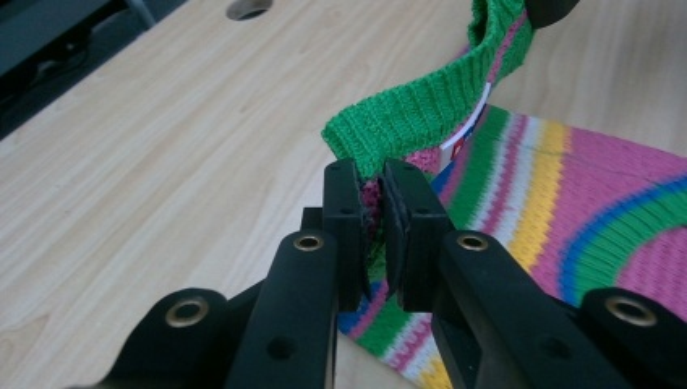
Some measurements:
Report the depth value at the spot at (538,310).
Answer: about 0.057 m
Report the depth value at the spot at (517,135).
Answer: about 0.211 m
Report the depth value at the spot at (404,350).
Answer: about 0.155 m
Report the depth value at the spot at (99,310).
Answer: about 0.191 m
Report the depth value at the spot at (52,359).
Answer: about 0.179 m
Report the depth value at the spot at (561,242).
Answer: about 0.173 m
